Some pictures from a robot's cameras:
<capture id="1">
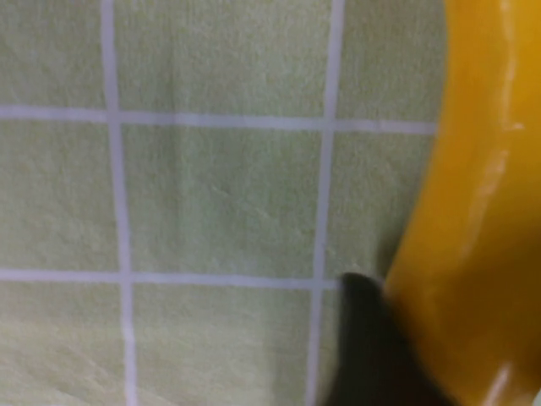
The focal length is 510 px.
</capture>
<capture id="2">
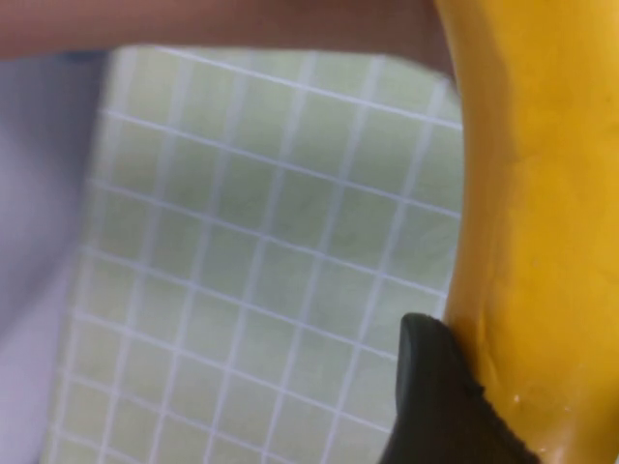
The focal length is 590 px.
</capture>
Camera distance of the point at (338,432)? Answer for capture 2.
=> 38.5 centimeters
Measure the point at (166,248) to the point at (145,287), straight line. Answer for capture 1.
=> 1.4 centimeters
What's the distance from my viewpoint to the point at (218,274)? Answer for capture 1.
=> 14.6 centimeters
